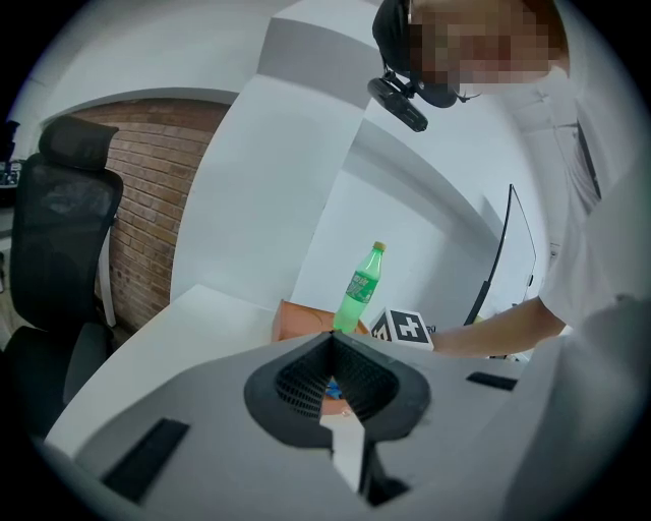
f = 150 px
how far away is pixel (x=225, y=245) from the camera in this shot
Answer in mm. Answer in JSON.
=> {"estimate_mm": 399}
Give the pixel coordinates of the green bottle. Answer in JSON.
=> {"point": [358, 290]}
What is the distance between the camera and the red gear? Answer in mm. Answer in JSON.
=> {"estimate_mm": null}
